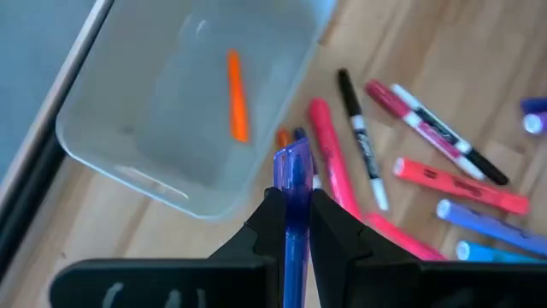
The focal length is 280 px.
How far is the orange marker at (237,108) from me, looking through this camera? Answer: 10.2 inches
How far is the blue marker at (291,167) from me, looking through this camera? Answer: 4.0 inches
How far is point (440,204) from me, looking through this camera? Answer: 10.1 inches
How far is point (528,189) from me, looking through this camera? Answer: 10.2 inches
